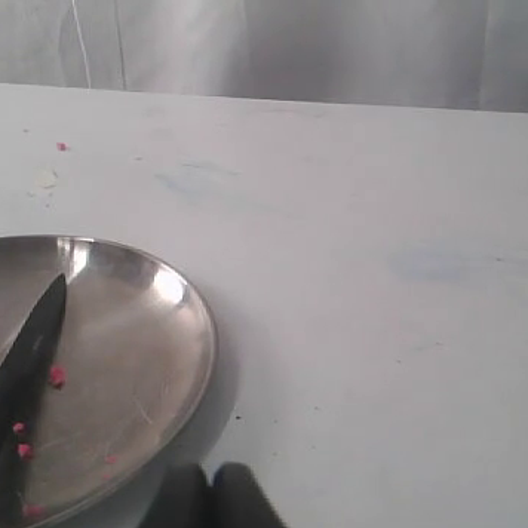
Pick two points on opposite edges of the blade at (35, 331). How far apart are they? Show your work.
Real size ≈ 2.1 cm
Endpoints: (24, 324), (56, 343)
Apparent size = √((56 - 24)² + (343 - 324)²) = 37 px
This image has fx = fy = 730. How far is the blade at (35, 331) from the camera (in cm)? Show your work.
Distance = focal length × real size / apparent size = 730 × 2.1 / 37 = 41.4 cm
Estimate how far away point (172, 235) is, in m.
0.547
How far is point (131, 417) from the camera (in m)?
0.374
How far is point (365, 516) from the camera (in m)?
0.322
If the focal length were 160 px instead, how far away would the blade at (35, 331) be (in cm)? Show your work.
Distance = focal length × real size / apparent size = 160 × 2.1 / 37 = 9.1 cm
